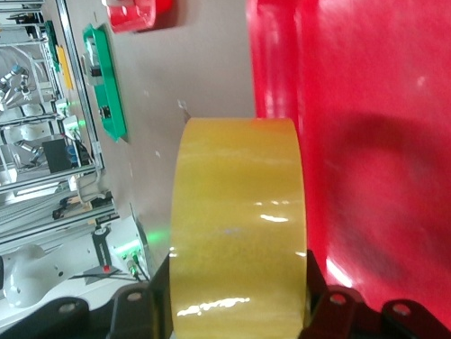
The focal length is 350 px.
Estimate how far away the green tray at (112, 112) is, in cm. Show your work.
Physical size ≈ 31.1 cm
Edges: (93, 27), (117, 140)
Size in the image = √((117 − 93)² + (140 − 27)²) = 116 px
Depth = focal length × physical size / size in the image = 350 × 31.1 / 116 = 93.8 cm
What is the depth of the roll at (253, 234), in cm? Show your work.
Physical size ≈ 4.9 cm
Edges: (172, 234), (305, 234)
Size in the image = 305 − 172 = 133 px
Depth = focal length × physical size / size in the image = 350 × 4.9 / 133 = 12.9 cm
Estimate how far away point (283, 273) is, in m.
0.124
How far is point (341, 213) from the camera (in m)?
0.262
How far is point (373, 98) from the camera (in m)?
0.211
